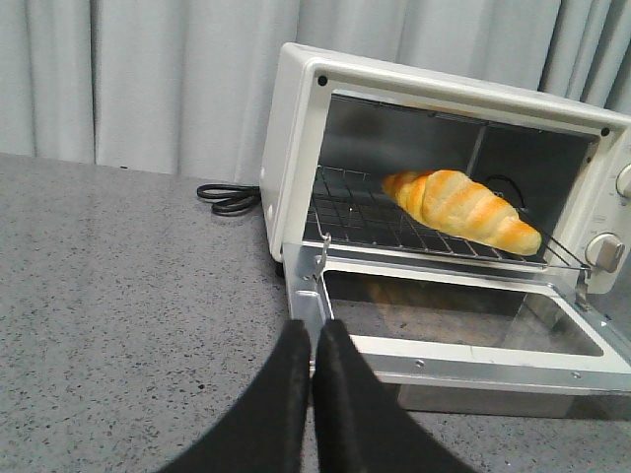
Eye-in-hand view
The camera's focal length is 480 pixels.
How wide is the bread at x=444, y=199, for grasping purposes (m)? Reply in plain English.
The breadth of the bread at x=444, y=199 is about 0.053 meters.
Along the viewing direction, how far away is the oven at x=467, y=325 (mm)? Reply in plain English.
The oven at x=467, y=325 appears at a camera distance of 444 millimeters.
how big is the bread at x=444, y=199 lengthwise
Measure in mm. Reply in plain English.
The real-world length of the bread at x=444, y=199 comes to approximately 153 millimeters.
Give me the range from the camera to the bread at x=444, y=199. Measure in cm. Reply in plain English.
From where the picture was taken, the bread at x=444, y=199 is about 43.4 centimeters away.
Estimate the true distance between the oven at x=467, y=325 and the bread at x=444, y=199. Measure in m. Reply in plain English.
In the real scene, the oven at x=467, y=325 and the bread at x=444, y=199 are separated by 0.117 meters, point to point.
